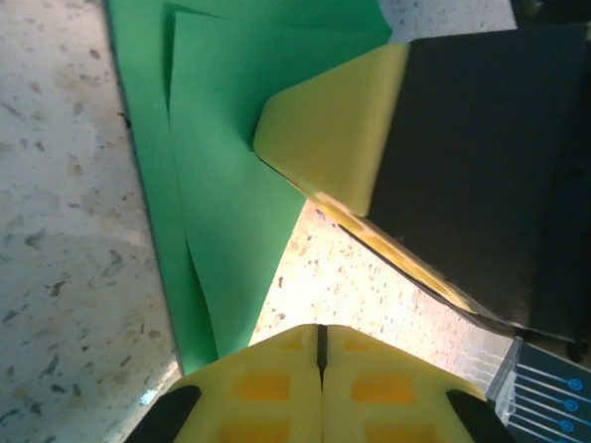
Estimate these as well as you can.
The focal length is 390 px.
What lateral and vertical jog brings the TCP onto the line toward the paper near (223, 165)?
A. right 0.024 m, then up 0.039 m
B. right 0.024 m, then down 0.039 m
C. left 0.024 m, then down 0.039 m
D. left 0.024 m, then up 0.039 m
D. left 0.024 m, then up 0.039 m

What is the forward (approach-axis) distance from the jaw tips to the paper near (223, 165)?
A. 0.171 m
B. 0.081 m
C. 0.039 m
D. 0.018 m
D. 0.018 m

